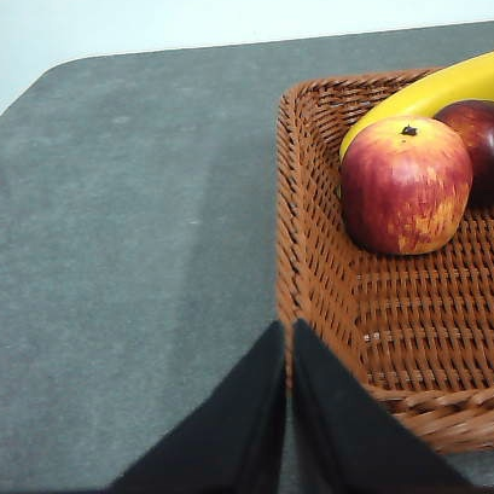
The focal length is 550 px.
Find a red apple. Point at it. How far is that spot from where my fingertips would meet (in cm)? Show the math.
Where the fingertips would meet: pixel (293, 336), depth ~ 12.3 cm
Red apple: pixel (405, 170), depth ~ 27.3 cm
Ahead = object depth - fingertip depth = 27.3 - 12.3 = 15.0 cm
Right of the fingertips ~ 5.7 cm
Down from the fingertips ~ -4.7 cm
Distance = sqrt(ahead**2 + right**2 + down**2) = sqrt(15.0**2 + 5.7**2 + (-4.7)**2) = 16.7 cm
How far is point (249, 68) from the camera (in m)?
0.634
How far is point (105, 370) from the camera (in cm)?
27.1
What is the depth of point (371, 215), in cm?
28.8
